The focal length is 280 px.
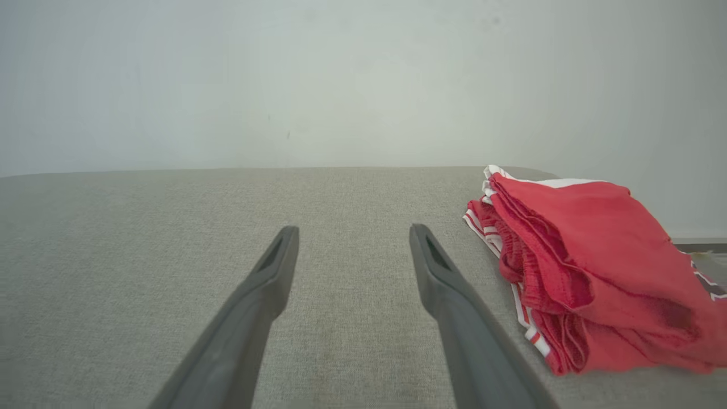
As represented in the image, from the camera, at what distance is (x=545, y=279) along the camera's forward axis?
0.608 feet

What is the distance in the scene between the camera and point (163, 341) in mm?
199

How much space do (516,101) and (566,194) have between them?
15.11 inches

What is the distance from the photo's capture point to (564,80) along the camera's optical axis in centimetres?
52.3

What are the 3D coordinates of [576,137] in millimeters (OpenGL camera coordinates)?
(456, 187, -583)

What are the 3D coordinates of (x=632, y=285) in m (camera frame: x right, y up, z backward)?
(0.174, -0.040, -0.173)

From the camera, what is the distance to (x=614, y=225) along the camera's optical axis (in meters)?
0.22

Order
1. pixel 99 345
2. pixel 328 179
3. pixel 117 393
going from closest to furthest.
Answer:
pixel 117 393 → pixel 99 345 → pixel 328 179

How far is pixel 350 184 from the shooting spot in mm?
389

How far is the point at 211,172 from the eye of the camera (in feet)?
1.43

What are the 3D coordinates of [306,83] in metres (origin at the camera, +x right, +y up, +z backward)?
(-0.110, 0.270, -0.527)

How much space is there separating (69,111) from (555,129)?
3.343 ft

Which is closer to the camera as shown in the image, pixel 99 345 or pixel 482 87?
pixel 99 345

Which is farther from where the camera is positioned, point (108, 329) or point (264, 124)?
point (264, 124)

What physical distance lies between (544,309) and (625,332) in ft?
0.17

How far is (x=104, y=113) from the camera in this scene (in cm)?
54.8

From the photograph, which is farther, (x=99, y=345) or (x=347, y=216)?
(x=347, y=216)

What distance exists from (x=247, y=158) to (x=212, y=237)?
0.37 metres

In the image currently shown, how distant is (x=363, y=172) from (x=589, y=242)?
11.89 inches

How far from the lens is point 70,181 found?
0.40 metres

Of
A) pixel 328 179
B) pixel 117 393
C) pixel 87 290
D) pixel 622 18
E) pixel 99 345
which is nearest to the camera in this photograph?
pixel 117 393

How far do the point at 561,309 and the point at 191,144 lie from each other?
688mm

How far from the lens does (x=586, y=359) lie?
6.45 inches
